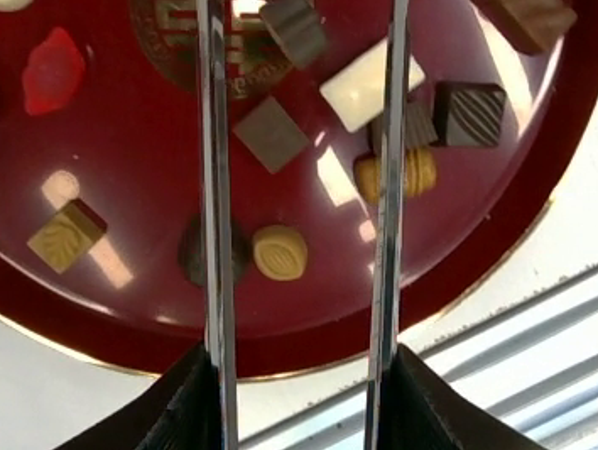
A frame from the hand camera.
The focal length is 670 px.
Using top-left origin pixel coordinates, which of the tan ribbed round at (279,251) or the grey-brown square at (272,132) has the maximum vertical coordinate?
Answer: The tan ribbed round
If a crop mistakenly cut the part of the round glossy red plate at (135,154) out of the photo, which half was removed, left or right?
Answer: Left
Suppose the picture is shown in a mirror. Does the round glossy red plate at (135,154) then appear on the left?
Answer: No
